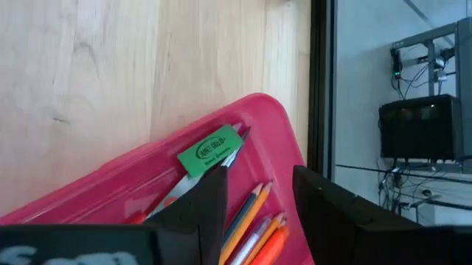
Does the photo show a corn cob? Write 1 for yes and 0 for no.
0
